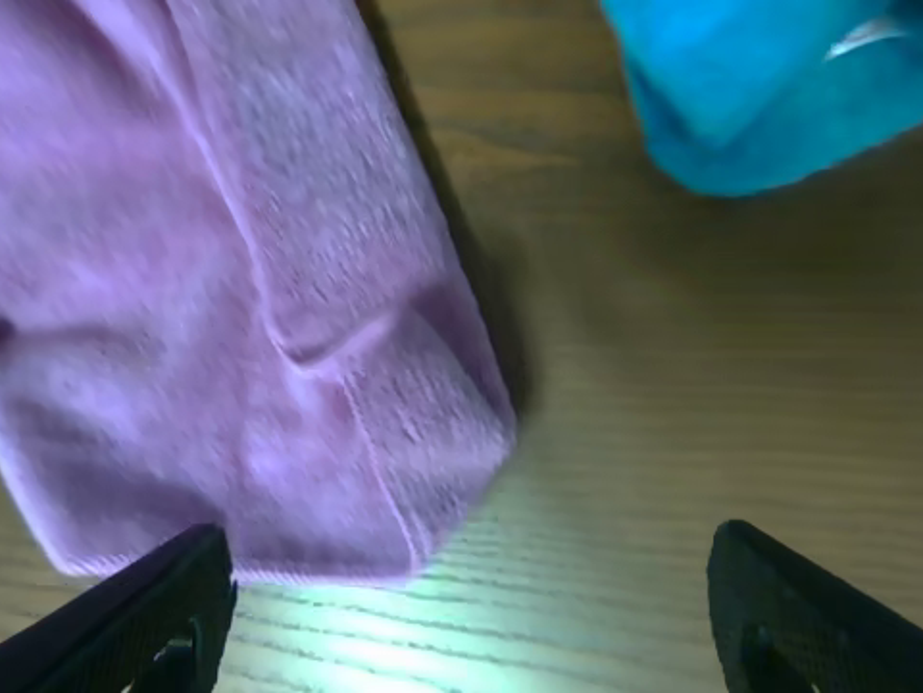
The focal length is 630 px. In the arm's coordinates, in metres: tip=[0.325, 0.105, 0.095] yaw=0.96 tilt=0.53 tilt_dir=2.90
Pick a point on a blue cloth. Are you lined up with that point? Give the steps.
Blue cloth: at (760, 112)
Where the gripper would land: (530, 474)
Gap right in the picture ~ 0.065 m
Gap up in the picture ~ 0.101 m
Picture right, in the arm's axes = (cos(yaw), sin(yaw)) = (cos(0.96), sin(0.96)) = (0.574, 0.819)
Picture up, in the arm's axes = (-sin(yaw), cos(yaw)) = (-0.819, 0.574)
Move = gap right * picture right + gap up * picture up = 0.065 * (0.574, 0.819) + 0.101 * (-0.819, 0.574) = (-0.045, 0.111) m
Target = tip + move = (0.325, 0.105) + (-0.045, 0.111) = (0.280, 0.216) m
Distance to move = sqrt((-0.045)**2 + 0.111**2) = 0.120 m
Lined up (within 0.02 m)? 0.120 >= 0.02, so no
